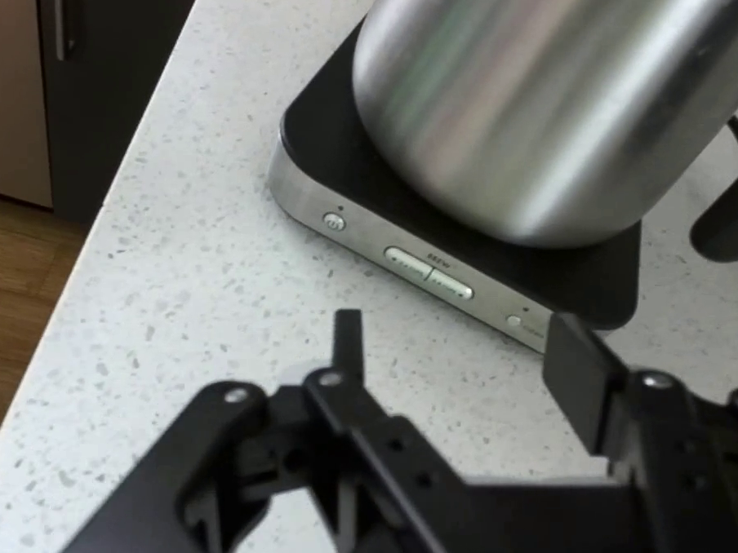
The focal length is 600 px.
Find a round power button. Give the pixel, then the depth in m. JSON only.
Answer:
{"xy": [334, 222], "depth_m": 0.248}

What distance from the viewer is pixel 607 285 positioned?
264 millimetres

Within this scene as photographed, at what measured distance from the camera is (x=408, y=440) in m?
0.096

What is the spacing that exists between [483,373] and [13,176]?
43.31 inches

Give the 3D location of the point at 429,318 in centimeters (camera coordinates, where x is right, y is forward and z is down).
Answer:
(2.7, 26.5, 1.9)

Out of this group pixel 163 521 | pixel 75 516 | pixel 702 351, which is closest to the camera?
pixel 163 521

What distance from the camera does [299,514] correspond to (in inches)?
7.70

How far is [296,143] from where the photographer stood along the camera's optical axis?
243 mm

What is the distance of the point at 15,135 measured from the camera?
99.3 cm

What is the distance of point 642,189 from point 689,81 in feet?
0.157

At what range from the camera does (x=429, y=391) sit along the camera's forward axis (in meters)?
0.242

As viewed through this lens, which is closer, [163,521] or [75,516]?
[163,521]

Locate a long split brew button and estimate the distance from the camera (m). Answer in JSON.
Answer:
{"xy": [423, 271], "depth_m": 0.251}

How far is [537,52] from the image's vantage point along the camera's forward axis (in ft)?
0.668

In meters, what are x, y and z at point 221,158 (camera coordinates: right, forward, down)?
(-0.068, 0.274, -0.054)

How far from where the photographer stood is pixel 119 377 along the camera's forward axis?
20.0 centimetres

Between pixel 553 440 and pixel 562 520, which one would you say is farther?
pixel 553 440

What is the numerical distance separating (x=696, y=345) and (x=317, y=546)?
236mm

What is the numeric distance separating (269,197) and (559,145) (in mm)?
126
